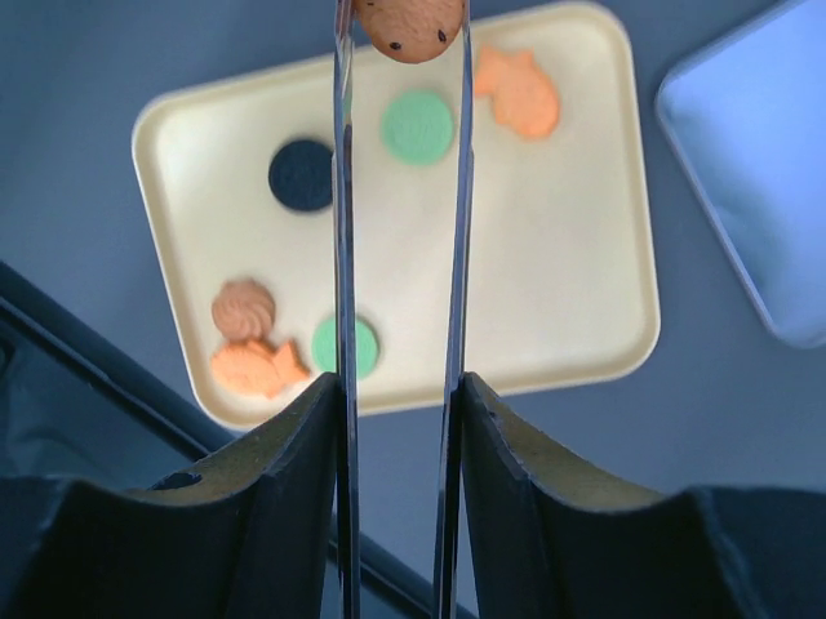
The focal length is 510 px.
What would you say the width of the orange cookie @ 523,93 is? Give it in inches. Reply in plain English.

The real width of the orange cookie @ 523,93 is roughly 2 inches.

